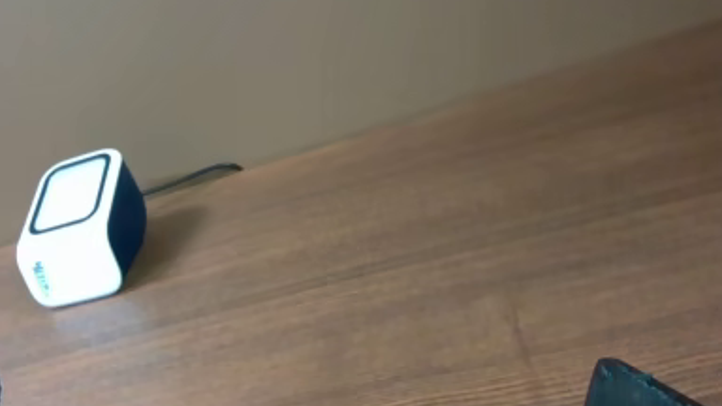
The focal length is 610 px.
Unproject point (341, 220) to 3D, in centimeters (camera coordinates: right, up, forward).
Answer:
(-1.7, -1.4, 49.7)

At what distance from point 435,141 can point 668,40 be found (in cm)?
24.5

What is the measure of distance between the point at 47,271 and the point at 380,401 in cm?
31.1

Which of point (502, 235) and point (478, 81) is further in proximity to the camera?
point (478, 81)

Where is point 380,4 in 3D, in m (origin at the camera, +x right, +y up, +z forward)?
(0.018, 0.187, 0.569)

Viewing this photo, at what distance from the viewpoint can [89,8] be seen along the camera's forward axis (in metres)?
0.540

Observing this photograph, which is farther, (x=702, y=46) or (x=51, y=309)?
(x=702, y=46)

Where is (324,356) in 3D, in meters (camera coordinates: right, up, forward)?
(-0.023, -0.091, 0.373)

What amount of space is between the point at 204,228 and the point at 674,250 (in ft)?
1.221

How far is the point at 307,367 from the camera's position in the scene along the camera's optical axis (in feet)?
1.212

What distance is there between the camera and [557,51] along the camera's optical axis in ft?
2.002

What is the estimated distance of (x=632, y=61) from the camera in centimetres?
58.7

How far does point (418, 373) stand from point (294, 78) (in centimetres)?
34.7

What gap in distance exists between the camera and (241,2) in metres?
0.554

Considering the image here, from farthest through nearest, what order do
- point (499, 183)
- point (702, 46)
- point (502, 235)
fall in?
point (702, 46), point (499, 183), point (502, 235)

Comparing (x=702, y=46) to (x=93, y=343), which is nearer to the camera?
(x=93, y=343)

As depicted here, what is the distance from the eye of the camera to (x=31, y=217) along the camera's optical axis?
510 millimetres

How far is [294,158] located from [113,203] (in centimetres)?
19.6

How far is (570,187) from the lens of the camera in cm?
44.9

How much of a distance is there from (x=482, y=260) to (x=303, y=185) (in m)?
0.216

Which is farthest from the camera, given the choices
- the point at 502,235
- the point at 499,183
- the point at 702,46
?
the point at 702,46

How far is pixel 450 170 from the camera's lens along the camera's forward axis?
0.515 meters

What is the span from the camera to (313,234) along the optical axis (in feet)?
1.617
